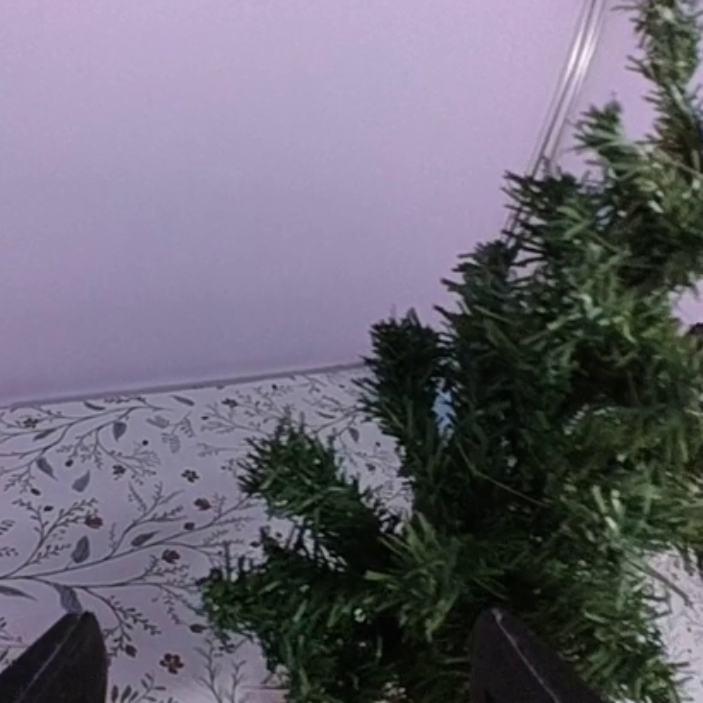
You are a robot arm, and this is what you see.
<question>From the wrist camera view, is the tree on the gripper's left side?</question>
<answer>No</answer>
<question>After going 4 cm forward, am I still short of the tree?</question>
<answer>Yes</answer>
